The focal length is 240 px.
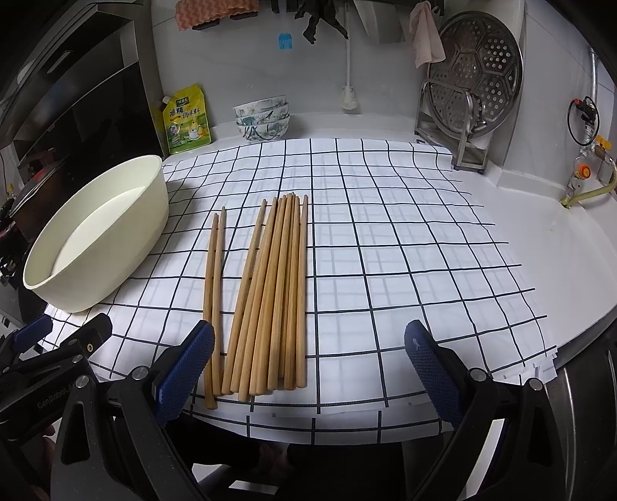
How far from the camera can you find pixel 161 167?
0.249 meters

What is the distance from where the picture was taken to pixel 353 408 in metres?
0.141

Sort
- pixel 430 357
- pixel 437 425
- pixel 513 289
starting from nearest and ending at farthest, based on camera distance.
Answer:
pixel 430 357
pixel 437 425
pixel 513 289

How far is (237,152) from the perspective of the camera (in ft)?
1.349

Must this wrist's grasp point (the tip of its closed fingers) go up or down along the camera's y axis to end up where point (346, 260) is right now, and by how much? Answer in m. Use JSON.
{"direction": "up", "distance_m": 0.039}

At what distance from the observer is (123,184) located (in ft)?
1.079

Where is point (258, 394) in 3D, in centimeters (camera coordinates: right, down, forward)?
(-3.7, 9.3, 14.7)

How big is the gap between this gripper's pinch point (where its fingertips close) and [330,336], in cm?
5.9

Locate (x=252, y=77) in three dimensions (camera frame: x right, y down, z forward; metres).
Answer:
(-0.140, -0.449, 0.431)

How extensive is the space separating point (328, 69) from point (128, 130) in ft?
1.749

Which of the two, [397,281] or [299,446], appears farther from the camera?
[397,281]

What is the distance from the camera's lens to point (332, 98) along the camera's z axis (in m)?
0.481

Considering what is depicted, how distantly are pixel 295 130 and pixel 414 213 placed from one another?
40.5 centimetres

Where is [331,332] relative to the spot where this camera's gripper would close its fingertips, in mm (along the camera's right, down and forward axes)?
(16, 19, 56)

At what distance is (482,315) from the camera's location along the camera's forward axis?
0.179 m

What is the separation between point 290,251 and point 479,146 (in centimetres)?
39.2

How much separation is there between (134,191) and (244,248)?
288mm

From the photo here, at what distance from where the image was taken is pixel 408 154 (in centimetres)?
37.6

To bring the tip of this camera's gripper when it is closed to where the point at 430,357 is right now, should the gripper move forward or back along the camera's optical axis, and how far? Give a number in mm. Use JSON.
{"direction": "back", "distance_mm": 50}

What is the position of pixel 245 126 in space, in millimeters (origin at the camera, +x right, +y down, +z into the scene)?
(-131, -276, 410)

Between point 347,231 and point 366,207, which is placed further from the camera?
point 366,207

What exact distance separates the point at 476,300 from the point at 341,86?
542 mm

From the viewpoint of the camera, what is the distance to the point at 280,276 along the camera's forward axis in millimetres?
220

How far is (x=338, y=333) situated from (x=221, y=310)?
104 mm

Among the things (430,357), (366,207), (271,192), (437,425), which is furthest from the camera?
(271,192)

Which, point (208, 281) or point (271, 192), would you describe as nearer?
point (208, 281)

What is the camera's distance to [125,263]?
0.684 ft
